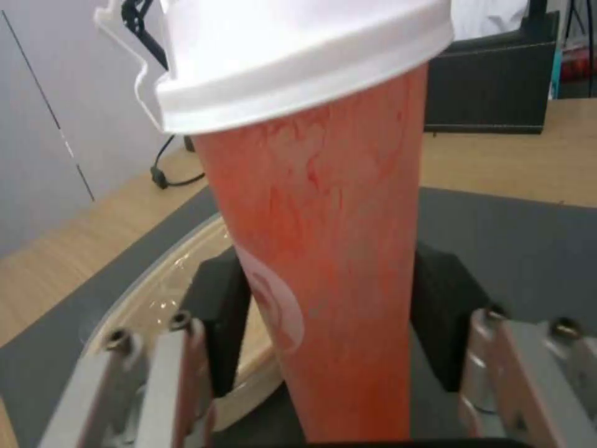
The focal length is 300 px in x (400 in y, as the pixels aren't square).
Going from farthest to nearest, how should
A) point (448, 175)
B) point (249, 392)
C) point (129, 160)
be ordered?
point (129, 160) → point (448, 175) → point (249, 392)

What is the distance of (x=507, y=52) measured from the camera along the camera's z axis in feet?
1.28

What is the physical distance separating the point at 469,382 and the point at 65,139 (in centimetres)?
117.0

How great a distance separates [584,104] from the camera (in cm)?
44.2

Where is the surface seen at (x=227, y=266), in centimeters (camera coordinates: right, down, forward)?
(-2.6, 1.1, 11.0)

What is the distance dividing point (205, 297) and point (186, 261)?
6.68 inches

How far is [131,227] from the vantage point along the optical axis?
0.51m

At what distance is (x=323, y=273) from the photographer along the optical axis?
80 millimetres

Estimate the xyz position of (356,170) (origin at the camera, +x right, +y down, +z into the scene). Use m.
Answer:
(0.013, -0.009, 0.068)

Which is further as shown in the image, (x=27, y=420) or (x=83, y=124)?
(x=83, y=124)

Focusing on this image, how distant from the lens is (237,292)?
0.10 meters

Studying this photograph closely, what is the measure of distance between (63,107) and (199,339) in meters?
1.11

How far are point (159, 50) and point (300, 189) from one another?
772 mm

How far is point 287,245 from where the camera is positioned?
0.08m

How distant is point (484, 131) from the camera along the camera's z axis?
0.45 meters

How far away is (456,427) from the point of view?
0.18 m

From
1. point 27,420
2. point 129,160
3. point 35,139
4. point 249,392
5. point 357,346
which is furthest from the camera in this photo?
point 129,160

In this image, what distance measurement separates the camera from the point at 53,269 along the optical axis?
0.46 m

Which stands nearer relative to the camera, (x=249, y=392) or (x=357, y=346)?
(x=357, y=346)

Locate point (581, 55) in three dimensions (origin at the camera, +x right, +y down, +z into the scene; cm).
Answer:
(79.6, -36.1, 84.5)

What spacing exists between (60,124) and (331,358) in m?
1.14

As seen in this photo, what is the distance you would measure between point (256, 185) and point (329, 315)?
36mm
